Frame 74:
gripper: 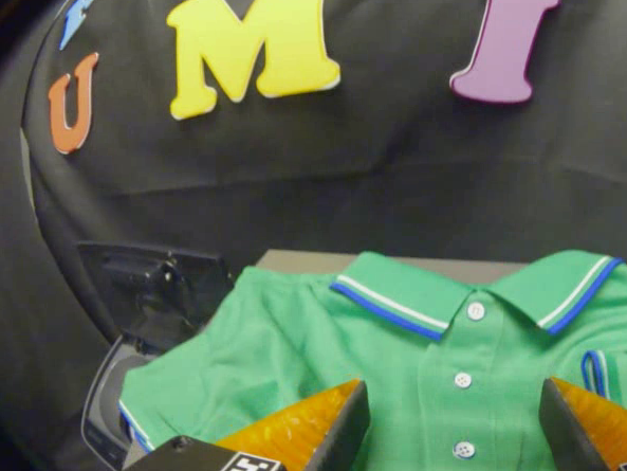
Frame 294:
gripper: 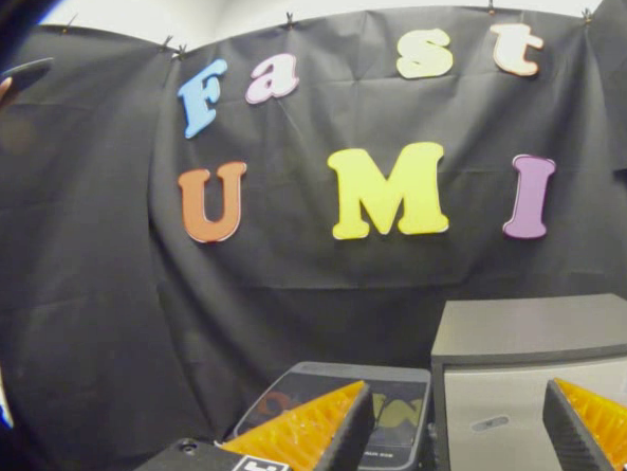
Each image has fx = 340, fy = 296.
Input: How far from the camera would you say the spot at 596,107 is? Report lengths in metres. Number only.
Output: 0.66
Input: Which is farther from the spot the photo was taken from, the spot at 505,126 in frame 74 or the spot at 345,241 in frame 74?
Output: spot at 345,241 in frame 74
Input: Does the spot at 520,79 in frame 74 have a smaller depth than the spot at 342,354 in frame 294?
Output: Yes.
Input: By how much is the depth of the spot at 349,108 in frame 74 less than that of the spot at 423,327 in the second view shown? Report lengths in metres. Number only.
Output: 0.30
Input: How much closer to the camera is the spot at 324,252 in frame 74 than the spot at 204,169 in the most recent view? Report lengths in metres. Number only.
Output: 0.37
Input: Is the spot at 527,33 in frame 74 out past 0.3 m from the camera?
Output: Yes.
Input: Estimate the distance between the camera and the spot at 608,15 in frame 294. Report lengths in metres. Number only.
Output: 0.55
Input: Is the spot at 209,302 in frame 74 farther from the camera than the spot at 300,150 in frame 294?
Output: No.
